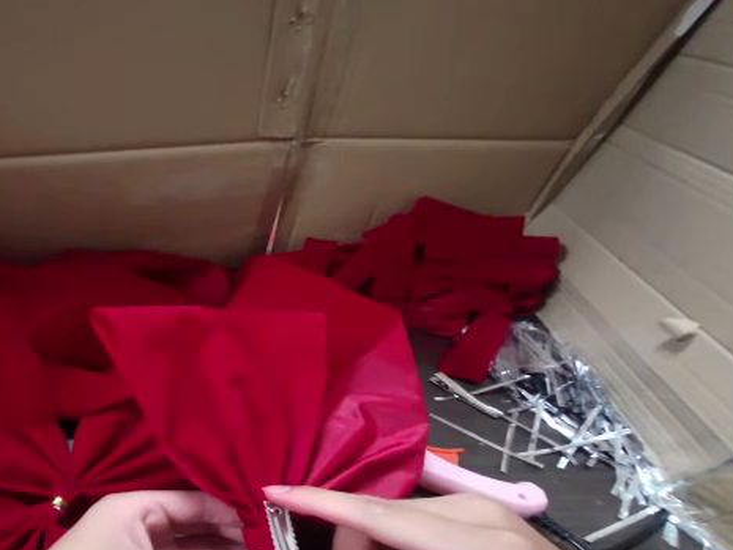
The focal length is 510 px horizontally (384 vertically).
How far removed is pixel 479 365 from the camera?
0.462m

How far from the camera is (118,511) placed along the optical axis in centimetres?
17.8

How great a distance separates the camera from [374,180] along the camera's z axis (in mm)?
544

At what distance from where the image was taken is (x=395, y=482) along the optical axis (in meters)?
0.262

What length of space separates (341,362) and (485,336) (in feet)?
0.778

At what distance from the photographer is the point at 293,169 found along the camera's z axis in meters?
0.497

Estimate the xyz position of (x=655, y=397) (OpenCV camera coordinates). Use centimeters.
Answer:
(18.6, 11.6, 41.8)

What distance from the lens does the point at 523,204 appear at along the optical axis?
606 mm

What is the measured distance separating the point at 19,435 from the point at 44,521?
0.224ft

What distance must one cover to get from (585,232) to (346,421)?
366 mm

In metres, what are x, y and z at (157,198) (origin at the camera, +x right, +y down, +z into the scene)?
(-0.179, -0.093, 0.436)

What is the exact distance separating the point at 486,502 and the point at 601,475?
0.739ft

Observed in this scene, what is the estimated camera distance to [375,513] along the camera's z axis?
17.7 cm

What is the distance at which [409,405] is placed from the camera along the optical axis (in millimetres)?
299

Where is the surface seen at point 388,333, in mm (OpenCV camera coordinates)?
(12, 46, 320)

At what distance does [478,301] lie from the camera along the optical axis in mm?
529
